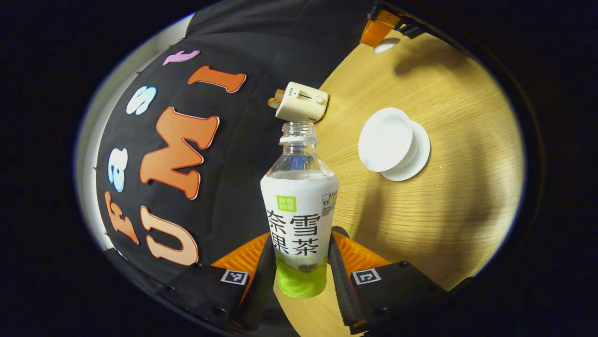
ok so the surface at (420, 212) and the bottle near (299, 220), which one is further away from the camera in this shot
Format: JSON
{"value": "surface at (420, 212)"}

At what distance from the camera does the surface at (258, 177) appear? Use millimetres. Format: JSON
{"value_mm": 552}

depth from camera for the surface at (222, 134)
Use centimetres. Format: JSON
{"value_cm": 51.5}

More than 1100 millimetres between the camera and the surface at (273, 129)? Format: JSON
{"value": false}

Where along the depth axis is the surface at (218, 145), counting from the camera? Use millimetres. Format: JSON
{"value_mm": 503}

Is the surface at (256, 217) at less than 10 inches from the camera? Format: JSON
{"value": false}

